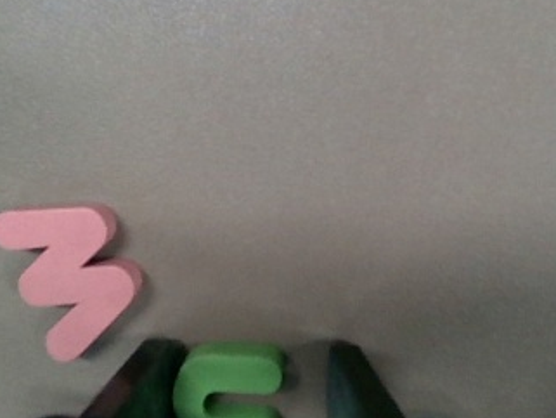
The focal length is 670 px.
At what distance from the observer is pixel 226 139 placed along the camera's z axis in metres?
0.153

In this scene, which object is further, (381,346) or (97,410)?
(381,346)

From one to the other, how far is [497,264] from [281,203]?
0.168ft

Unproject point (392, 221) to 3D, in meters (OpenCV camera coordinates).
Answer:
(0.026, 0.002, 0.153)

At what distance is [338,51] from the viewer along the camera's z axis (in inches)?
5.84

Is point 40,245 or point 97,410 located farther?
point 40,245

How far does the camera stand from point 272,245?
156 millimetres

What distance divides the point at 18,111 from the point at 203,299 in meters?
0.061

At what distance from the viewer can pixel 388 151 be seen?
15.1cm

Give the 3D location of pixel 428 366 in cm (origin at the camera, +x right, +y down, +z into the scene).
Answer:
(3.5, 3.6, 15.8)

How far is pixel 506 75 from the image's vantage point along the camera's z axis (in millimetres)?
146

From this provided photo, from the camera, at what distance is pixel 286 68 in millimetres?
150

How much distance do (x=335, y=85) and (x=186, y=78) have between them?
34mm

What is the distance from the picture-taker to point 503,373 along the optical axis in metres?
0.157

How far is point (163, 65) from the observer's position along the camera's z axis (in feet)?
0.497

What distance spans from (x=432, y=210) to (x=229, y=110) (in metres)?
0.051

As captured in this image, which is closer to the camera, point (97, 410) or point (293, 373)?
point (97, 410)

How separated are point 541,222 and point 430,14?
53 mm

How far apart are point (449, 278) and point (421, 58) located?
5.0 cm

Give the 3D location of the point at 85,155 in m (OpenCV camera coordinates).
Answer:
(-0.044, -0.013, 0.156)

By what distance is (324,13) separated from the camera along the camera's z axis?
0.483 feet
